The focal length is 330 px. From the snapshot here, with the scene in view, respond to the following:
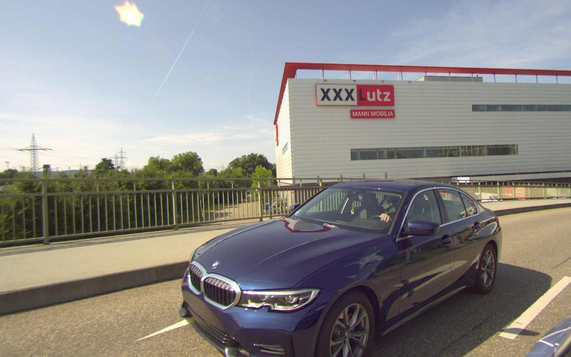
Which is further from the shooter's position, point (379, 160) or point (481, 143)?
point (481, 143)

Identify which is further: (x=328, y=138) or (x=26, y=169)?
(x=328, y=138)

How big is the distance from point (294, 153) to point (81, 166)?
149ft

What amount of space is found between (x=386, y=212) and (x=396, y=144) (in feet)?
237

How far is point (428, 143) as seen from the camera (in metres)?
74.1

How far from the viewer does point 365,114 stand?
7061cm

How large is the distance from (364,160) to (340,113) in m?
11.1

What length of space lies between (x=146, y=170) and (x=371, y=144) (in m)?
45.7

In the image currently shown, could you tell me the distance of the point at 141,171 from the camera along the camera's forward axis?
163 ft

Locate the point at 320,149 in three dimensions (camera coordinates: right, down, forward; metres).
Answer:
(7.48, -5.81, 69.14)

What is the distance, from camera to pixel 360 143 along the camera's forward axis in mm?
70876

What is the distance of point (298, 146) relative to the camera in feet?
224

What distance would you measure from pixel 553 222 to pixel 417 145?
66716 mm

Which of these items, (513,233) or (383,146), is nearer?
(513,233)

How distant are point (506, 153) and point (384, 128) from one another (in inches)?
1265

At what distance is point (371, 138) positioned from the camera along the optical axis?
2810 inches

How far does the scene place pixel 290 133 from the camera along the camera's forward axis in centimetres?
6794

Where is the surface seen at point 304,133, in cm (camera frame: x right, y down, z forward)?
(413, -909, 6845)

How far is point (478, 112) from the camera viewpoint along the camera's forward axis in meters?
76.6

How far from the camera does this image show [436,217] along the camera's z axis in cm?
390

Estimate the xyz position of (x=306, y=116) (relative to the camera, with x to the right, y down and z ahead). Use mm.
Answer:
(4589, -12425, 68559)

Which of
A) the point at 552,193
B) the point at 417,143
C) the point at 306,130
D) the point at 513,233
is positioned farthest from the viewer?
the point at 417,143

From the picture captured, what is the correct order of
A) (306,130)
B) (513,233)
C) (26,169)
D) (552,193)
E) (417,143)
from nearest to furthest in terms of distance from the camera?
(513,233)
(26,169)
(552,193)
(306,130)
(417,143)
